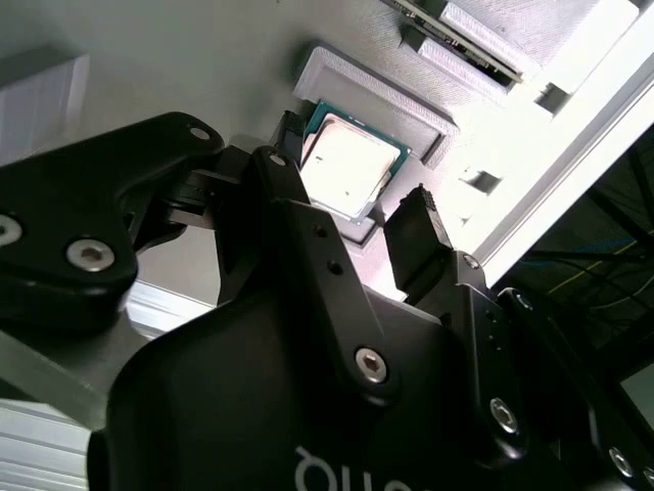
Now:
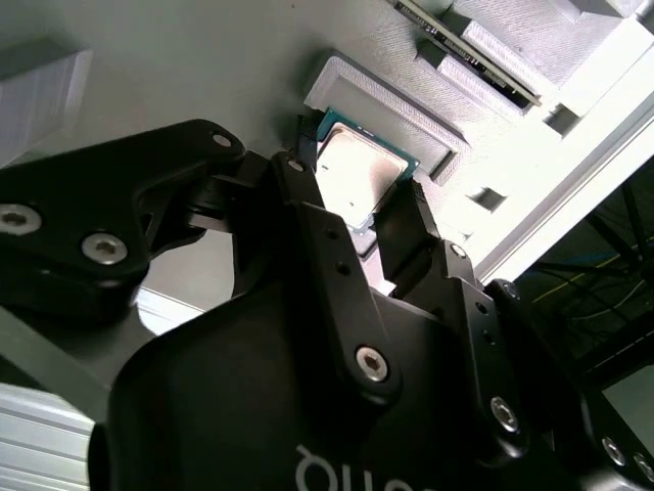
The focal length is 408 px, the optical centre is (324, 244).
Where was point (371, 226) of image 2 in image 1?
[369, 215]
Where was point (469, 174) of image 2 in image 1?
[461, 156]
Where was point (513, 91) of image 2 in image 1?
[495, 70]
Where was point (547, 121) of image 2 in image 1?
[538, 101]
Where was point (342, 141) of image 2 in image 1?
[335, 132]
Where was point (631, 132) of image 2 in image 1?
[622, 106]
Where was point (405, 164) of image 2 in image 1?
[397, 151]
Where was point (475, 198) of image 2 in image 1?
[471, 182]
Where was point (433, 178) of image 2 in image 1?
[425, 162]
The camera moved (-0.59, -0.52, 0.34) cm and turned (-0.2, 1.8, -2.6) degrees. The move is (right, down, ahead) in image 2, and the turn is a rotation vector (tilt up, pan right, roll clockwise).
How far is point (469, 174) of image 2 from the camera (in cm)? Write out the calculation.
Same point in image 1: (461, 156)
Lens distortion: small
Corrected for the turn = (461, 156) rotated by (0.2, -1.8, 2.6) degrees = (451, 161)
Parallax in x = 451 − 469 = -18 px
Pixels from centre = 451 − 324 = 127 px
Depth = (focal length × move right − pixels from centre × move ahead) ÷ parallax = (408 × (-0.59) − 127 × 0.34) ÷ (-18) = (-240.72 − 43.18) ÷ (-18) = -283.9 ÷ (-18) = 15.8 cm
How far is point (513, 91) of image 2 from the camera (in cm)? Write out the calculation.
Same point in image 1: (495, 70)
Lens distortion: small
Corrected for the turn = (495, 70) rotated by (0.2, -1.8, 2.6) degrees = (488, 78)
Parallax in x = 488 − 513 = -25 px
Pixels from centre = 488 − 324 = 164 px
Depth = (focal length × move right − pixels from centre × move ahead) ÷ parallax = (408 × (-0.59) − 164 × 0.34) ÷ (-25) = (-240.72 − 55.76) ÷ (-25) = -296.48 ÷ (-25) = 11.9 cm
